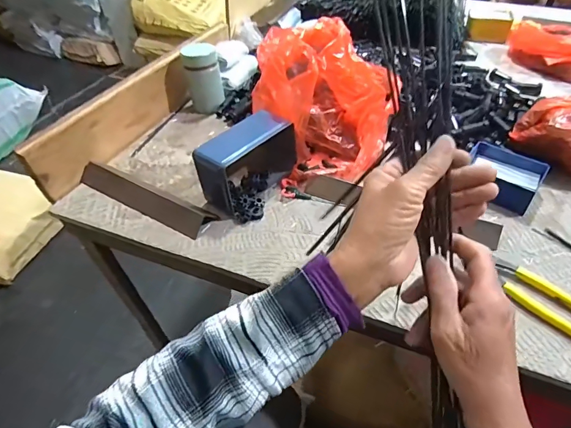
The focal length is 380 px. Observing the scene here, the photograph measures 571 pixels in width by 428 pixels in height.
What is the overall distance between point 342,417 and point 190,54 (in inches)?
41.31

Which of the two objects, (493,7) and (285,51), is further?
(493,7)

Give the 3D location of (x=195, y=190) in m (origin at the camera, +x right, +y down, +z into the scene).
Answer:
(-0.141, -0.038, 0.621)

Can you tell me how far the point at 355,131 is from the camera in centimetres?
63.8

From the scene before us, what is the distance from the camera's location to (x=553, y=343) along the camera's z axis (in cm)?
39.3

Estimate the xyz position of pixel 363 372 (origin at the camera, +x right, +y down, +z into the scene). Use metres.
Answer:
(0.238, 0.475, 1.128)

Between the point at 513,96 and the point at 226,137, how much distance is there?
58.3 centimetres

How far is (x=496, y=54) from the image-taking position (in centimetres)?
98.7

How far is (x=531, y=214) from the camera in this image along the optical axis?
53.9cm

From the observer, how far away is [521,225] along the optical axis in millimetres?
519

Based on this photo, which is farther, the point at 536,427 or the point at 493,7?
the point at 493,7

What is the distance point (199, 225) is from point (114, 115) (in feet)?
0.937

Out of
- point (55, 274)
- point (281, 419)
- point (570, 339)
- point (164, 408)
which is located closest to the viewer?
point (164, 408)

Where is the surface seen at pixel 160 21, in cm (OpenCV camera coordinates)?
(-80.0, -125.7, 253.4)

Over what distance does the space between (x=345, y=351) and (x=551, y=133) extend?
842 mm

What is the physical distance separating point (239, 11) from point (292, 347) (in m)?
0.871

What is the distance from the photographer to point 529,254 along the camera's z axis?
1.577ft

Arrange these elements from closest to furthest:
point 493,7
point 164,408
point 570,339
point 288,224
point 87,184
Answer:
1. point 164,408
2. point 570,339
3. point 288,224
4. point 87,184
5. point 493,7

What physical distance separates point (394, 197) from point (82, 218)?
50.3 centimetres

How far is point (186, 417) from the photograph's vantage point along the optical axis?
0.242 meters

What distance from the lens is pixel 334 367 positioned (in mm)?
1154

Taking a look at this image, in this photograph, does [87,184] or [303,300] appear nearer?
[303,300]

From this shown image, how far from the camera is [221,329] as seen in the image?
0.263 m
